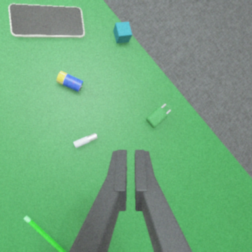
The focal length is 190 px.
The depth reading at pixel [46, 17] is 425 millimeters.
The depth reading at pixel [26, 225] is 378 millimeters.
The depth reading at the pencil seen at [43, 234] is 376 millimeters.
